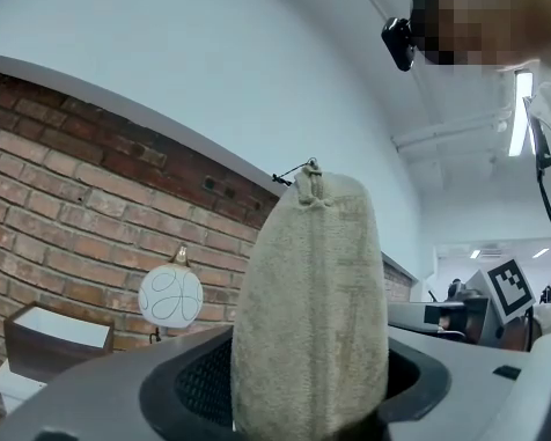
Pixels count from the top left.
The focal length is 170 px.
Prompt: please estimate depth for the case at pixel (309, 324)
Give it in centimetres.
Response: Around 6.9cm.

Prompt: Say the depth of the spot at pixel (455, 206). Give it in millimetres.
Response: I'd say 1973mm.

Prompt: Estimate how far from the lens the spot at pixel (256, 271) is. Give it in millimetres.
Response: It's about 86mm away.

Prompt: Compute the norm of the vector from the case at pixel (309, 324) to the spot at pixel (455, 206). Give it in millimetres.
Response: It comes to 3426mm.

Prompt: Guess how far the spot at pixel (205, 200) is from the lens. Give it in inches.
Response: I'd estimate 22.2in.

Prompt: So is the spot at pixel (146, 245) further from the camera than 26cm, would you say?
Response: yep

